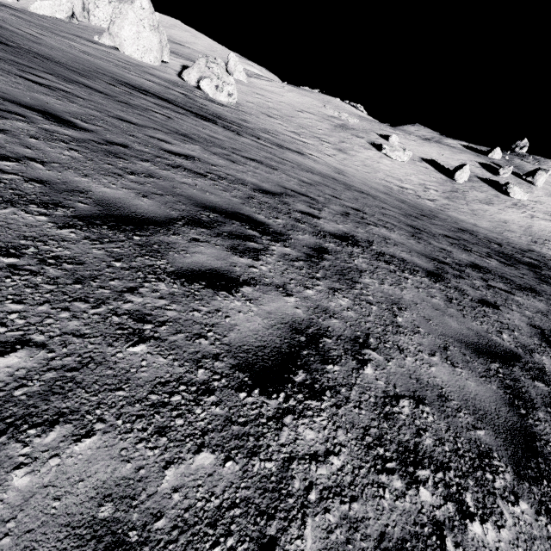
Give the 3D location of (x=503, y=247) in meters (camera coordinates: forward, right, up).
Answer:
(17.56, 14.52, 1.78)

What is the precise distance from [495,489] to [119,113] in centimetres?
997

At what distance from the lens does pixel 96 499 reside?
3.39 feet

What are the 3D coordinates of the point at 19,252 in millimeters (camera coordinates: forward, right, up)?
(1901, -1768, 157)

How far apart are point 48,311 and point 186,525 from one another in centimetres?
135

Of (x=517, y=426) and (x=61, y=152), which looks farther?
(x=61, y=152)

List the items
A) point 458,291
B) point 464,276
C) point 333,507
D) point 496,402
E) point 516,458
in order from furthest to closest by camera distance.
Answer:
point 464,276 → point 458,291 → point 496,402 → point 516,458 → point 333,507

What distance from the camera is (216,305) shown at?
7.36ft

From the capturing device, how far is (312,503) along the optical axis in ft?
4.28

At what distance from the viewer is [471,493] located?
1.69m

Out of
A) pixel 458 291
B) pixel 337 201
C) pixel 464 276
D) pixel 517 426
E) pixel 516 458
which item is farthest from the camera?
pixel 337 201

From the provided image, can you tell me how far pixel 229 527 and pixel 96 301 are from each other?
4.82ft

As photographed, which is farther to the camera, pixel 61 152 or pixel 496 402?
pixel 61 152

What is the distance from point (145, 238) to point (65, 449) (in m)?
1.93

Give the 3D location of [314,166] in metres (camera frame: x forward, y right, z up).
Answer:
(16.66, 2.37, 6.58)

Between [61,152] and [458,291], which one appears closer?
[61,152]

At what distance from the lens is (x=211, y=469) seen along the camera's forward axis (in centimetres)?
126

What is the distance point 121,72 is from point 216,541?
2244 centimetres

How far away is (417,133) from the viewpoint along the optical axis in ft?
207

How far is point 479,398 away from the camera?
8.58 ft

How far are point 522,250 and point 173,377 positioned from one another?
88.1 ft

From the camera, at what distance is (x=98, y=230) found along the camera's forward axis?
250cm

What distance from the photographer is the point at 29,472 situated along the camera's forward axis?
3.36 ft
